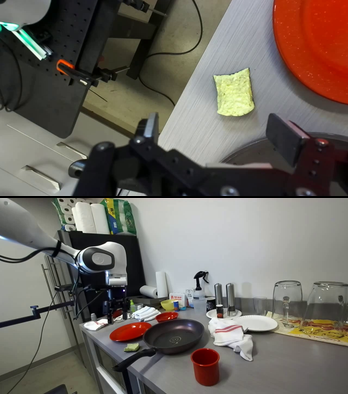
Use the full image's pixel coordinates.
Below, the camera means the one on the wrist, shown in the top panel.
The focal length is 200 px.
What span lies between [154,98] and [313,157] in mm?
1308

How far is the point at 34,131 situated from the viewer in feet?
3.333

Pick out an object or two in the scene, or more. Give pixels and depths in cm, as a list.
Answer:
- sponge [234,92]: 29.7 cm

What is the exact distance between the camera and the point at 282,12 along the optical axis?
0.255m

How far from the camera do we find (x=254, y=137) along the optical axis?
0.327 metres

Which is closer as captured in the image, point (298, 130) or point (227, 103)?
point (298, 130)

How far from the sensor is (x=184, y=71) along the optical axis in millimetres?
1310

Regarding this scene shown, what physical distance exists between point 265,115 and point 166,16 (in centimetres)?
107.9

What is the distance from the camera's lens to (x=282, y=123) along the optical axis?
0.139 meters

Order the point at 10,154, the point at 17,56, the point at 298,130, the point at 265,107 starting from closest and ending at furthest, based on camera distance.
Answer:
the point at 298,130, the point at 265,107, the point at 17,56, the point at 10,154

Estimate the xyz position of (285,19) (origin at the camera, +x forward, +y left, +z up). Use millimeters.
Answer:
(257, -144, 101)

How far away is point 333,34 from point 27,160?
1083 millimetres

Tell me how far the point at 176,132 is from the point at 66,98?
362mm

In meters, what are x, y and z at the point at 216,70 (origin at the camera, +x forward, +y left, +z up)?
(0.308, -0.066, 0.042)

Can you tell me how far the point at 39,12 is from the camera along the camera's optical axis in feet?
1.520

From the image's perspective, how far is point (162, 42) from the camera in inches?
50.33

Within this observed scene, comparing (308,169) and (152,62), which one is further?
(152,62)

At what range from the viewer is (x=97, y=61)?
20.34 inches
